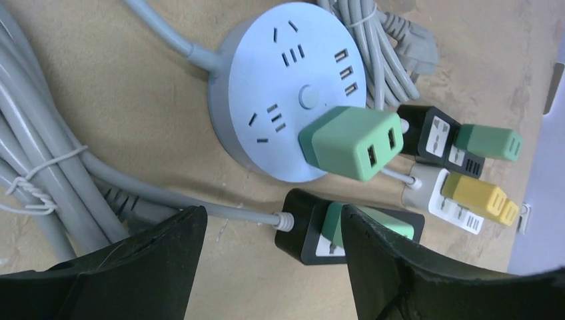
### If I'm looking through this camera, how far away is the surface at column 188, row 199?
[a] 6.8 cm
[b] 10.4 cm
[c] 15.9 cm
c

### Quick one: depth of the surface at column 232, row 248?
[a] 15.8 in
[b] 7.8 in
b

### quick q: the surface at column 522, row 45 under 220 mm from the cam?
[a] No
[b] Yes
a

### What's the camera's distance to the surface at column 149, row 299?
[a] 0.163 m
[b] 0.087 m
b

